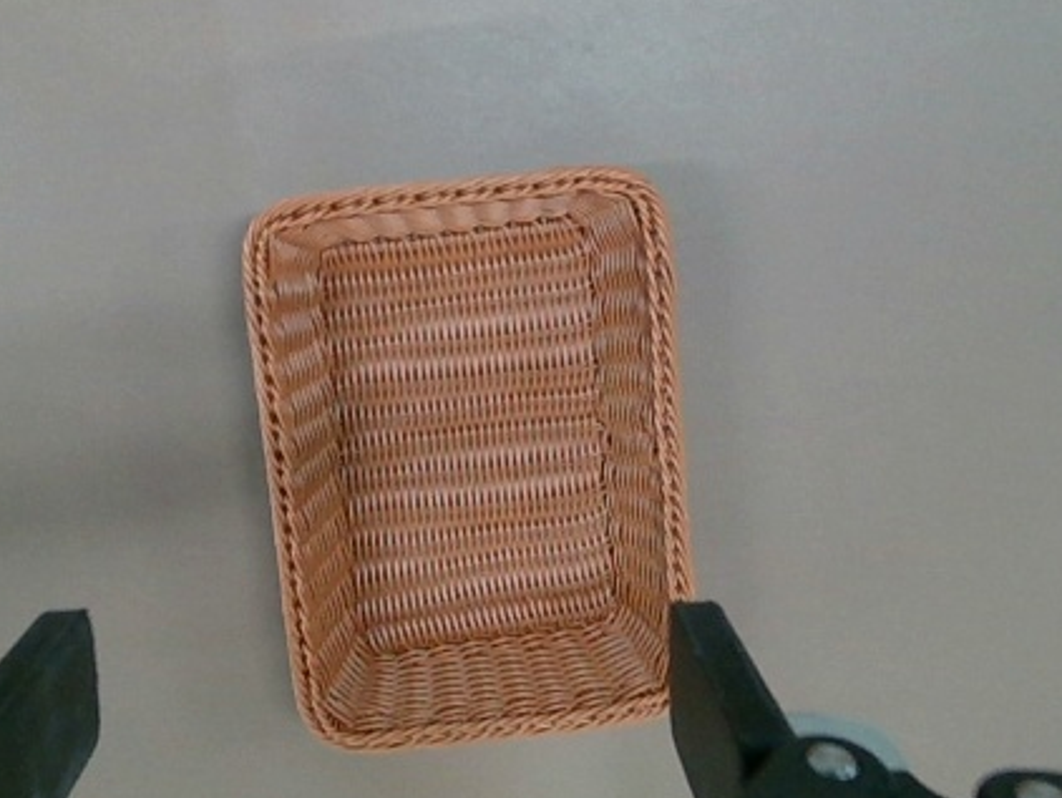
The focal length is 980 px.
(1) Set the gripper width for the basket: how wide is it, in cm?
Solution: 24.3
